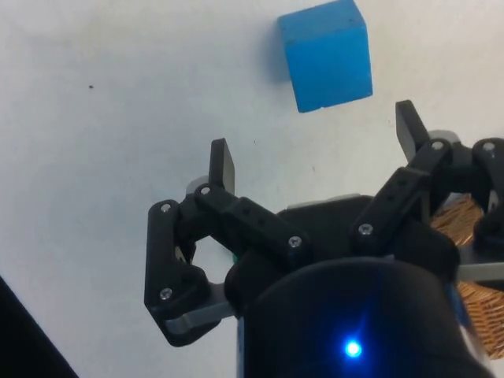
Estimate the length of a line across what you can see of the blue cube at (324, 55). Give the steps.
True span: about 4.9 cm
Endpoints: (287, 64), (368, 45)
Apparent span = sqrt((368 - 287)^2 + (64 - 45)^2) = 83 px
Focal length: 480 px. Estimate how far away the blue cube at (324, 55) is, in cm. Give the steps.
Depth = focal length * true span / apparent span = 480 * 4.9 / 83 = 28.3 cm
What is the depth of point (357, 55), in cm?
29.4
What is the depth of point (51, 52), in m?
0.341
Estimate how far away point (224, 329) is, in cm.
55.6
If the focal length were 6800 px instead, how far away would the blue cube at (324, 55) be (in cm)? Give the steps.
Depth = focal length * true span / apparent span = 6800 * 4.9 / 83 = 401.4 cm
